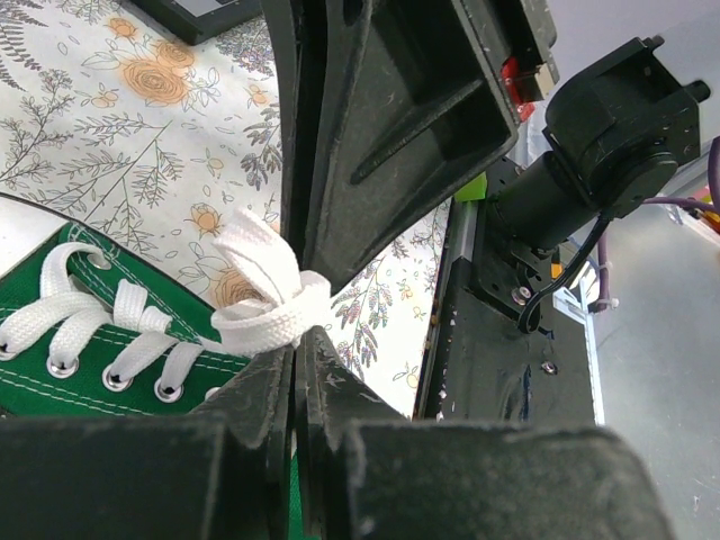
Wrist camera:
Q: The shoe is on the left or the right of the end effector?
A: left
